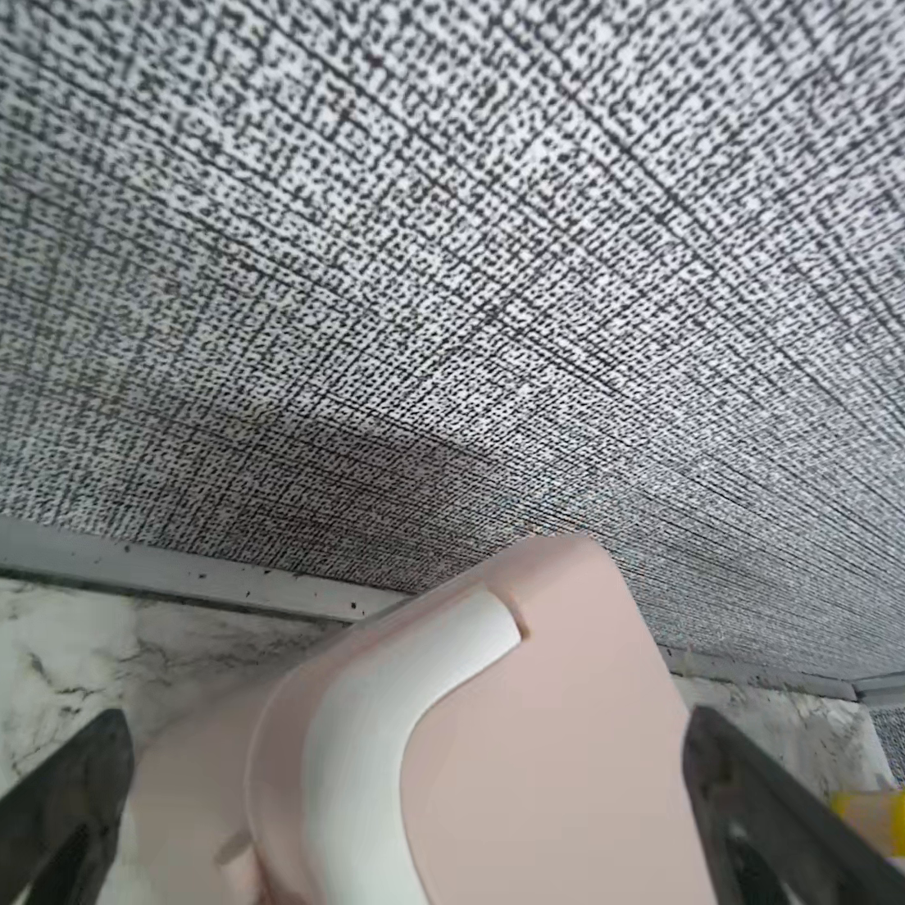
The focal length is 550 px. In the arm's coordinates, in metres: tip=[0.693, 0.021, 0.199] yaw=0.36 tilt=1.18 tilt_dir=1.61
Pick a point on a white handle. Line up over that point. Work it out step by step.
White handle: at (383, 731)
Spot straight below the gripper: (282, 756)
Gap right in the image ~ 0.019 m
Gap up in the image ~ 0.005 m
Image right, in the arm's axes = (cos(yaw), sin(yaw)) = (cos(0.36), sin(0.36)) = (0.936, 0.352)
Image up, in the arm's axes = (-sin(yaw), cos(yaw)) = (-0.352, 0.936)
Move = gap right * image right + gap up * image up = 0.019 * (0.936, 0.352) + 0.005 * (-0.352, 0.936) = (0.016, 0.011) m
Target = tip + move = (0.693, 0.021) + (0.016, 0.011) = (0.709, 0.032) m
Length of the move = sqrt(0.016**2 + 0.011**2) = 0.019 m
Lined up before moving (within 0.02 m)? 0.019 < 0.02, so yes
